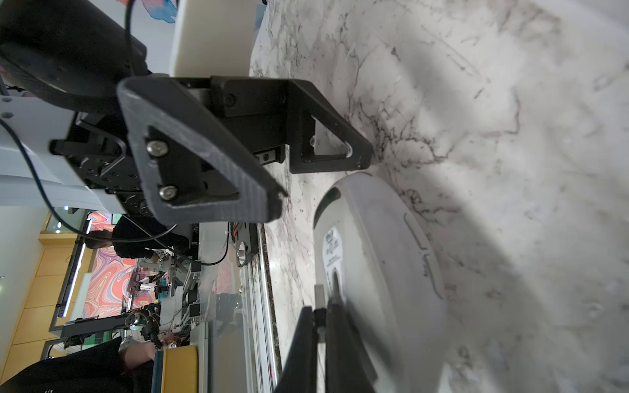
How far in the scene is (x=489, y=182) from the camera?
89 millimetres

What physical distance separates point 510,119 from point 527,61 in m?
0.02

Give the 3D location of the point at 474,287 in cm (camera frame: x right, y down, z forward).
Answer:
(6.5, 3.5, 9.0)

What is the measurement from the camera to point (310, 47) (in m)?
0.23

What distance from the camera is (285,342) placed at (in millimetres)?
220

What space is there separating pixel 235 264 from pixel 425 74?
1.178 ft

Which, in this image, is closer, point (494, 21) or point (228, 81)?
point (494, 21)

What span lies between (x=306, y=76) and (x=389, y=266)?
208mm

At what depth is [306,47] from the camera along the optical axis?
234 mm

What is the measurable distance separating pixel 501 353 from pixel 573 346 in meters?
0.02

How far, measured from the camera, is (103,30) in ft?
0.42

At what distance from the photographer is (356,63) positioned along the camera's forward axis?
0.537 ft

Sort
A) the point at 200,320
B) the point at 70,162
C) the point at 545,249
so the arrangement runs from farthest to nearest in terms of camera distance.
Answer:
1. the point at 200,320
2. the point at 70,162
3. the point at 545,249

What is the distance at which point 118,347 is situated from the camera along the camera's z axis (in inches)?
28.69

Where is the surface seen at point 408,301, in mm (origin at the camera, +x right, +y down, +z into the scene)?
(31, 34, 75)

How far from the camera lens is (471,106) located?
0.318 ft
